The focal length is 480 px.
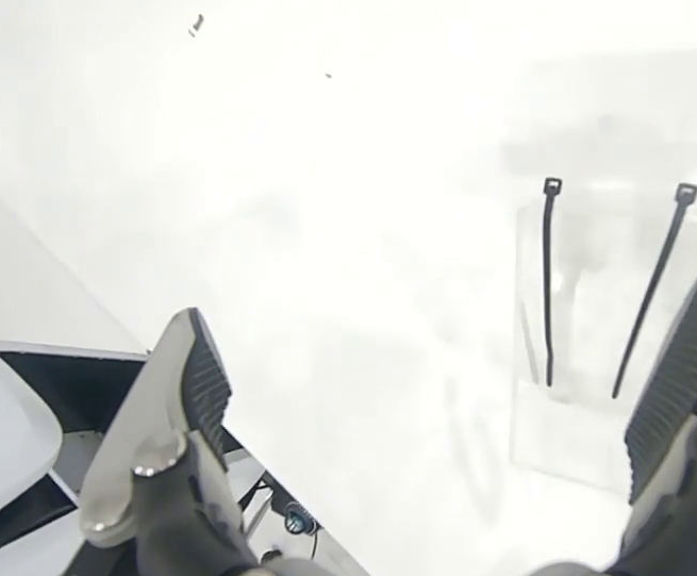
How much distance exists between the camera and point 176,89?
257mm

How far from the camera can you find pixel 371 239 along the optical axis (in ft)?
0.705

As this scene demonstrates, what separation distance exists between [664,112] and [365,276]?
13.7 centimetres

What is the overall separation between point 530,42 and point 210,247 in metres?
0.197

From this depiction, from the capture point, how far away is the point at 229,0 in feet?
0.722

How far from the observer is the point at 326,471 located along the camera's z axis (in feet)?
0.927

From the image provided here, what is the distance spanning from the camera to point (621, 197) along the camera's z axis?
14.8 centimetres

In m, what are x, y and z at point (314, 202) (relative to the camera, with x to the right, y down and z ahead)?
(-0.013, -0.040, 0.228)

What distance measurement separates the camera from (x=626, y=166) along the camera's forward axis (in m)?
0.145

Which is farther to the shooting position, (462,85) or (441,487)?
(441,487)

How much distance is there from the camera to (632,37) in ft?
0.437

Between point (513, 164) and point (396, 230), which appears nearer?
point (513, 164)

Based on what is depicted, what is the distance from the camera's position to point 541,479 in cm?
20.0

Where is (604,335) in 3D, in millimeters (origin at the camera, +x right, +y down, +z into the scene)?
(98, 18, 165)

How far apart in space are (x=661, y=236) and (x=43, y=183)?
1.213ft

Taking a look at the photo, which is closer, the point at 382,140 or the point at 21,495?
the point at 382,140

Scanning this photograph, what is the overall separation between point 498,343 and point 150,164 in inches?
8.45
